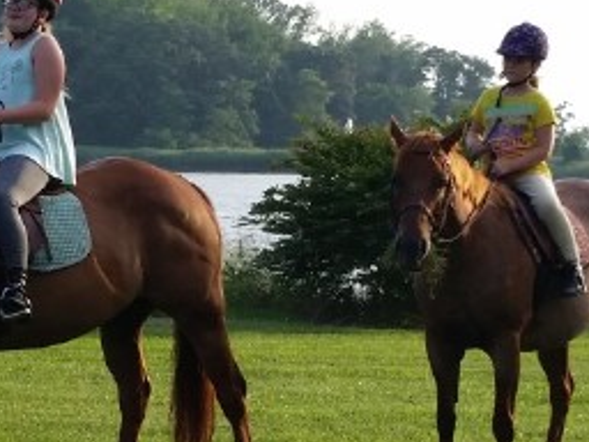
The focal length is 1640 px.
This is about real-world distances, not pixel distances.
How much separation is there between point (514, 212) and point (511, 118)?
0.61 meters

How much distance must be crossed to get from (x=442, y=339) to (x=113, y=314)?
212cm

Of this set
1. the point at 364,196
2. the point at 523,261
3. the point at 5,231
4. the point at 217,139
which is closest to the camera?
the point at 5,231

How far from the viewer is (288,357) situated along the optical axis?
1863 cm

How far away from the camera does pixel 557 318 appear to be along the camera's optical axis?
1055 cm

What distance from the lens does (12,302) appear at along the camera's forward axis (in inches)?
338

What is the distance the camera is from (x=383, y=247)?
79.8ft

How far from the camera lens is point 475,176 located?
9.93m

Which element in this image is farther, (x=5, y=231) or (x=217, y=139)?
(x=217, y=139)

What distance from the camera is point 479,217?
10133 mm

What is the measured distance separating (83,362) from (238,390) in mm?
7965

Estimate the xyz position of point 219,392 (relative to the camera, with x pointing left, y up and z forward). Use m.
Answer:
(0.45, -1.03, 9.81)

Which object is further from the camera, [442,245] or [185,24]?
[185,24]

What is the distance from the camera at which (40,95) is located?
867 centimetres

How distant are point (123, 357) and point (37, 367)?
23.3 feet

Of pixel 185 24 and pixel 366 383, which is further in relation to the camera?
pixel 185 24

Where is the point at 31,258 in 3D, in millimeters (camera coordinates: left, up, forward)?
(1421, -202, 8777)

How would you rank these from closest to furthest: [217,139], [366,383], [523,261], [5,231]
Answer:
1. [5,231]
2. [523,261]
3. [366,383]
4. [217,139]

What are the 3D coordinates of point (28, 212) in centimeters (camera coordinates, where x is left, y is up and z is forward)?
(144, 5, 883)

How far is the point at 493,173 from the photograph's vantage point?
10.4 metres

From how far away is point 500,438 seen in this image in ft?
32.7

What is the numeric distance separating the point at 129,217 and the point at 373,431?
4248mm

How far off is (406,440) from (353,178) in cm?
1272
